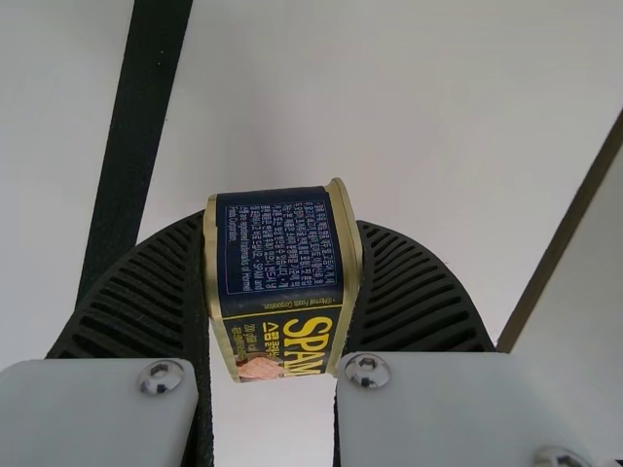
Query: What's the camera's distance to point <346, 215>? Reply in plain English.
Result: Estimated at 11.7 cm.
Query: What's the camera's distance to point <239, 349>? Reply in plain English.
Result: Estimated at 11.7 cm.
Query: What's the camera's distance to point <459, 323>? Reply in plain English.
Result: Estimated at 8.1 cm.
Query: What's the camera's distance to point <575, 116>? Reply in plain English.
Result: Estimated at 26.2 cm.
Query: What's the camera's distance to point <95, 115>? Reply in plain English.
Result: Estimated at 18.6 cm.
